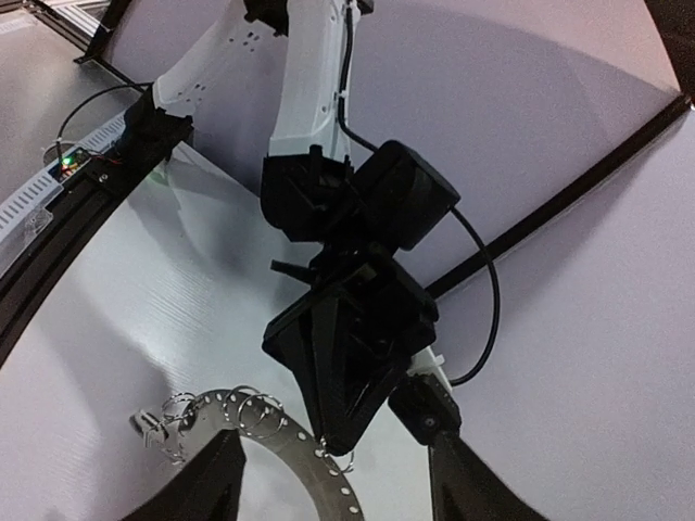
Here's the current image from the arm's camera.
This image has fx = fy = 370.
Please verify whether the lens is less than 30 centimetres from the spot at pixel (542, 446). no
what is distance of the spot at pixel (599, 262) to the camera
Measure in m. That's 0.632 metres.
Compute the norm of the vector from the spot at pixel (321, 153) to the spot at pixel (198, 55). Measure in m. It's about 0.251 metres.
